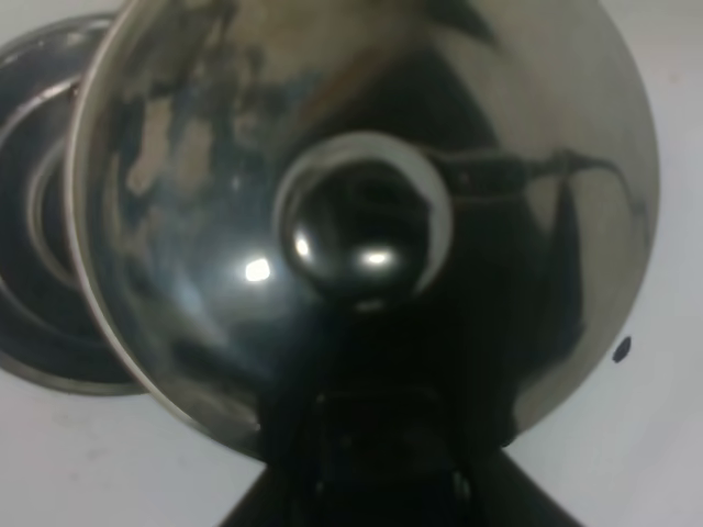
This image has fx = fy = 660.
> Is pixel (x=623, y=407) less than 50cm out from the lens?
[1] Yes
[2] No
[1] Yes
> Which one is closer up, pixel (x=71, y=290) or pixel (x=665, y=453)?
[1] pixel (x=665, y=453)
[2] pixel (x=71, y=290)
[2] pixel (x=71, y=290)
> Does pixel (x=84, y=504) sit beyond the 44cm mark from the camera?
[1] No
[2] Yes
[1] No
> depth check: pixel (x=60, y=475) vs pixel (x=554, y=459), which is farther
[1] pixel (x=60, y=475)
[2] pixel (x=554, y=459)
[2] pixel (x=554, y=459)
> What's the range from the camera to pixel (x=97, y=511)?
[1] 19cm
[2] 32cm
[1] 19cm
> How far is pixel (x=623, y=407) away from pixel (x=84, y=504)?
[1] 34cm
[2] 23cm
[2] 23cm
